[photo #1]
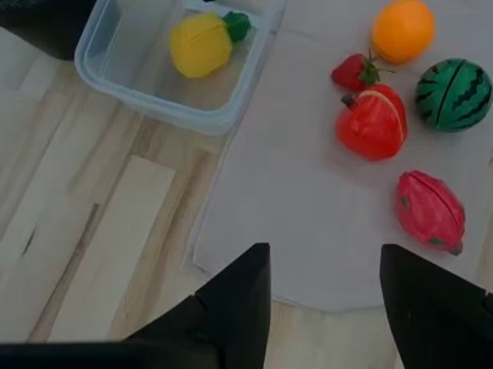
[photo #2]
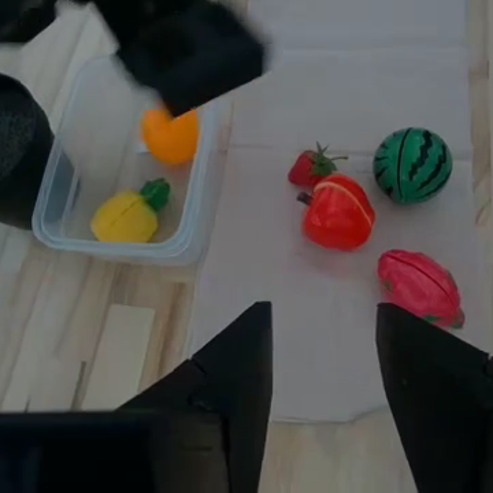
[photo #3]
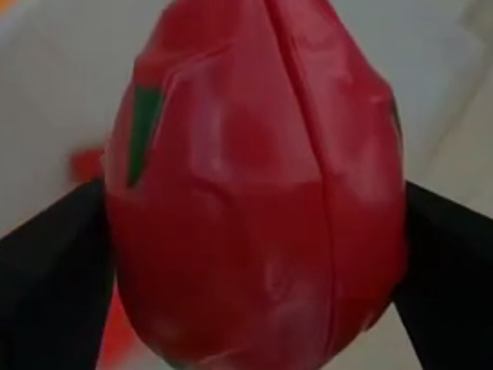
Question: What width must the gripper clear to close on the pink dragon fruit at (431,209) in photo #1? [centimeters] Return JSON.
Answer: {"value_cm": 5.8}

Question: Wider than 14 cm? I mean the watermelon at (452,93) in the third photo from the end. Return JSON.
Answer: {"value": false}

